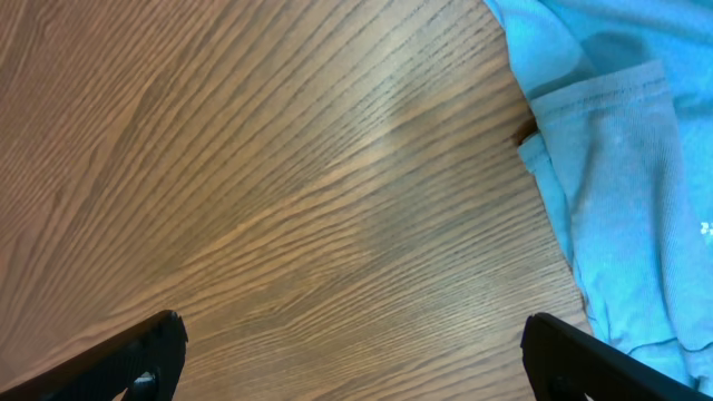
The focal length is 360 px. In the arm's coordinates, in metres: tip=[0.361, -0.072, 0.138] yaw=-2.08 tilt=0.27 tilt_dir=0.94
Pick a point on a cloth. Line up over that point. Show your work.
Cloth: pixel (613, 56)
Where the gripper would land: (417, 168)
Offset right in the picture ≈ 0.090 m
Offset up in the picture ≈ 0.066 m
Picture right, in the arm's axes = (cos(yaw), sin(yaw)) = (cos(-2.08), sin(-2.08)) = (-0.487, -0.873)
Picture up, in the arm's axes = (-sin(yaw), cos(yaw)) = (0.873, -0.487)
Move = offset right · picture right + offset up · picture up = 0.090 · (-0.487, -0.873) + 0.066 · (0.873, -0.487) = (0.014, -0.111) m
Target = tip + move = (0.361, -0.072) + (0.014, -0.111) = (0.375, -0.183) m
Distance to move = √(0.014² + (-0.111)²) = 0.112 m
Already lined up (within 0.02 m)? 0.112 ≥ 0.02, so no
